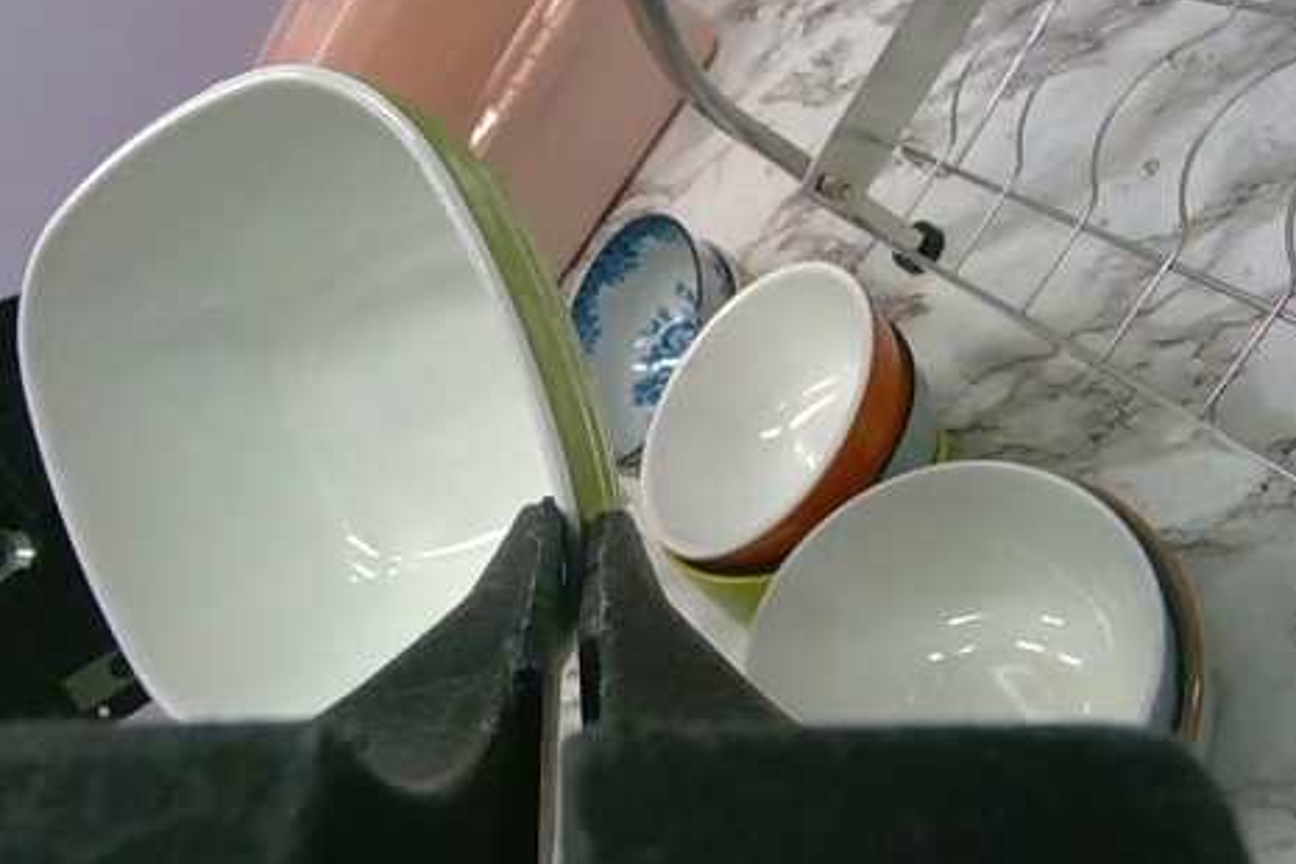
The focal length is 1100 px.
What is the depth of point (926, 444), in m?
0.374
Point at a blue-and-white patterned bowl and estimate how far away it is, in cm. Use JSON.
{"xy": [659, 280], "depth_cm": 53.6}
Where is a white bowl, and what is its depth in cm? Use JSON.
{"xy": [974, 592], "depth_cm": 32.7}
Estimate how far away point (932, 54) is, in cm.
43.4
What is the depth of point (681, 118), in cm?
70.6
